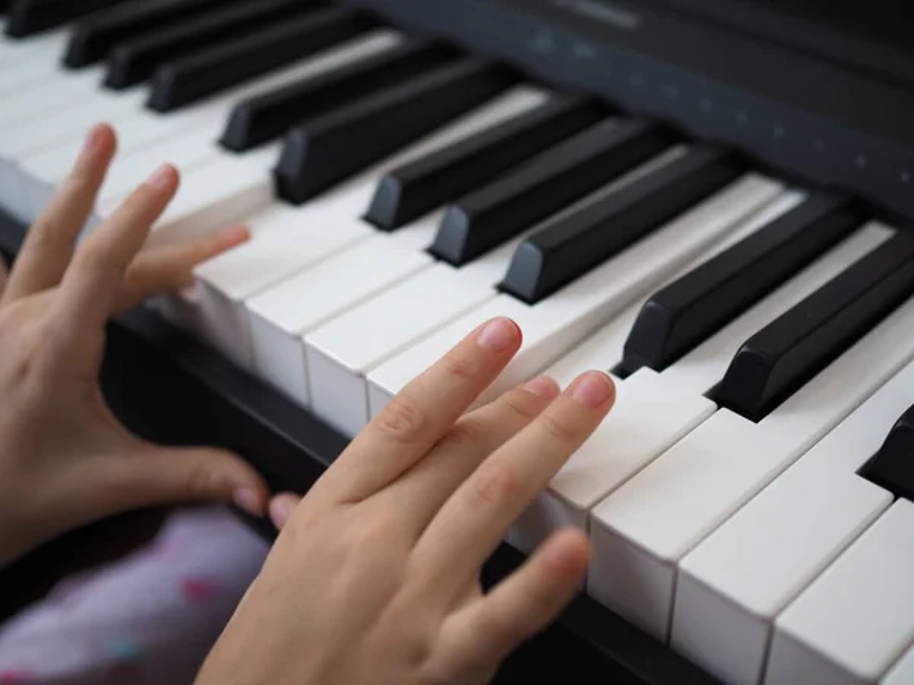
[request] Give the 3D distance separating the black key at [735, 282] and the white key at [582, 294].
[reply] 41 mm
